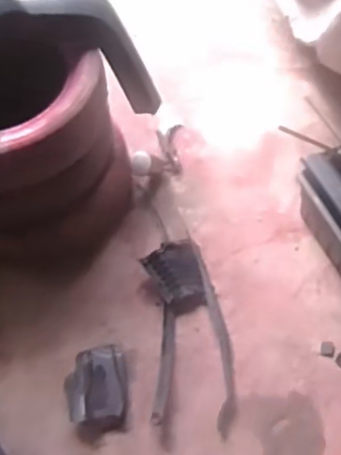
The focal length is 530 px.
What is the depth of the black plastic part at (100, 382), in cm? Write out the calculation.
Endpoints: (99, 345), (99, 432)
Real size ≈ 23.2 cm
Size in pixels = 432 - 345 = 87 px
Depth = focal length * real size / size in pixels = 530 * 23.2 / 87 = 141.3 cm
